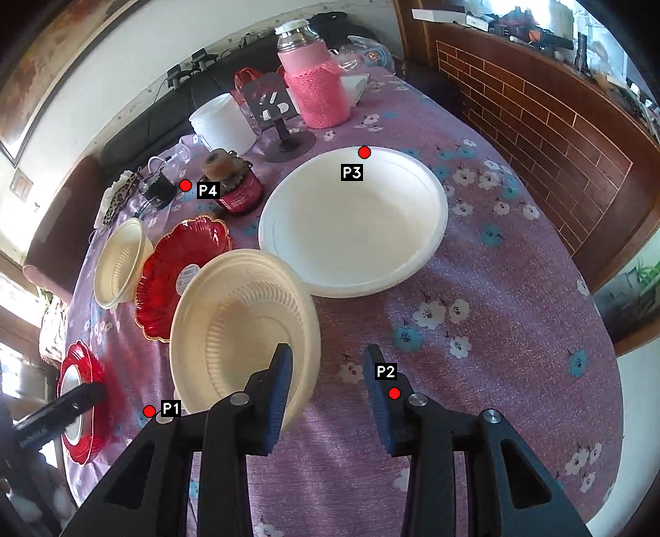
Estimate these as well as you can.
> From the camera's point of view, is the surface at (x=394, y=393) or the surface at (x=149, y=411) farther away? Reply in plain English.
Between the surface at (x=394, y=393) and the surface at (x=149, y=411), the one that lies farther from the camera is the surface at (x=149, y=411).
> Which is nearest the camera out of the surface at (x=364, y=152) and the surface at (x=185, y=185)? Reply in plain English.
In the depth comparison of the surface at (x=364, y=152) and the surface at (x=185, y=185), the closer one is the surface at (x=364, y=152).
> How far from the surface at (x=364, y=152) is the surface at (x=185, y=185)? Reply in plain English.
The direct distance between the surface at (x=185, y=185) and the surface at (x=364, y=152) works out to 33.6 centimeters.
